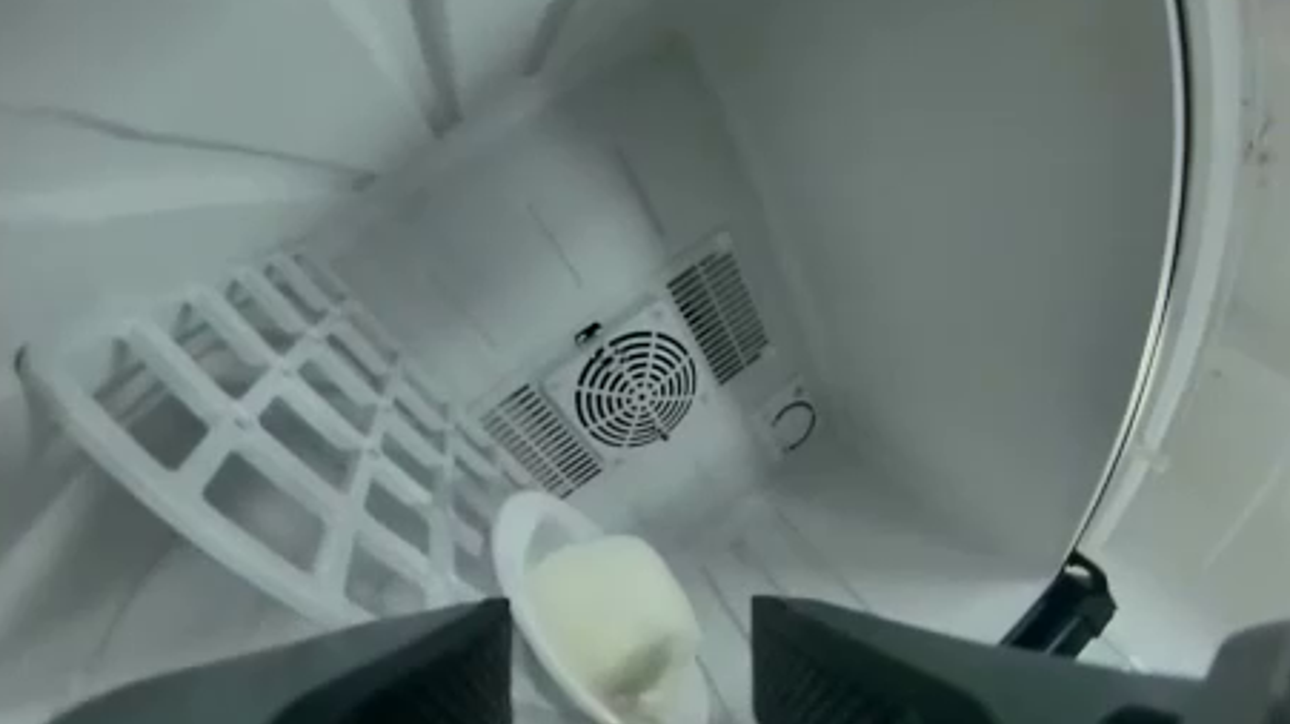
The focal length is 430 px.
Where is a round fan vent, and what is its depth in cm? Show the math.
Position in the image: (633, 393)
Opposite edges: (592, 434), (683, 343)
Apparent size = √((683 − 592)² + (434 − 343)²) = 129 px
True size ≈ 8.1 cm
Depth = focal length × true size ÷ apparent size = 430 × 8.1 ÷ 129 = 27.0 cm
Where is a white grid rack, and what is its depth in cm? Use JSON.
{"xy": [258, 410], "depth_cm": 8.4}
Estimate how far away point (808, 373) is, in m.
0.33
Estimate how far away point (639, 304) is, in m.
0.25
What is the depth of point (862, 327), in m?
0.25
